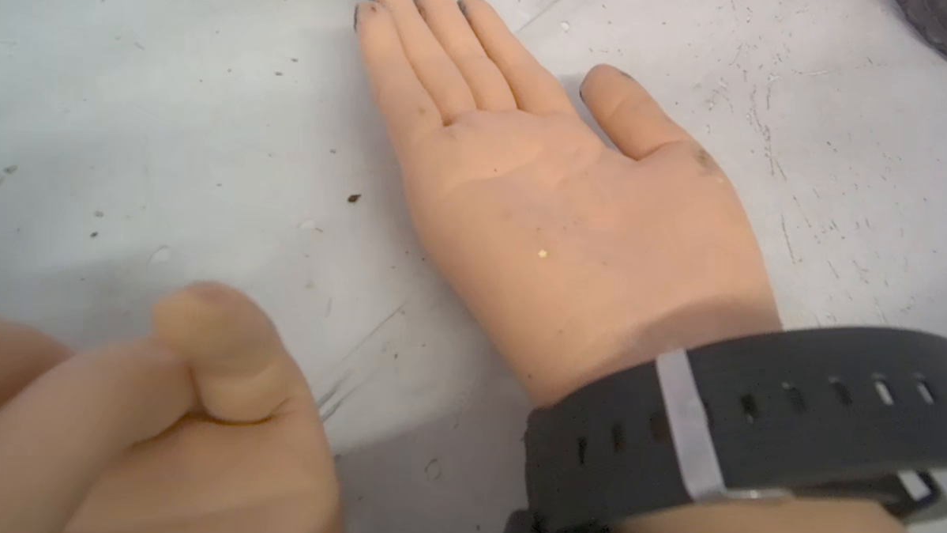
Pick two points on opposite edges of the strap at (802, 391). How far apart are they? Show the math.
Real size ≈ 2.6 cm
Edges: (798, 331), (811, 492)
Size in the image = √((811 - 798)² + (492 - 331)²) = 162 px
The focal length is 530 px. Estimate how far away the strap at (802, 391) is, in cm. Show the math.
Distance from the camera = focal length × real size / size in the image = 530 × 2.6 / 162 = 8.5 cm
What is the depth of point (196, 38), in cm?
16.5
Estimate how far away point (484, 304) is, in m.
0.123
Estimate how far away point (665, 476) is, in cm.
8.6
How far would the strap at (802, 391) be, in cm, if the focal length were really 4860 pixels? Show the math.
Distance from the camera = focal length × real size / size in the image = 4860 × 2.6 / 162 = 78.0 cm
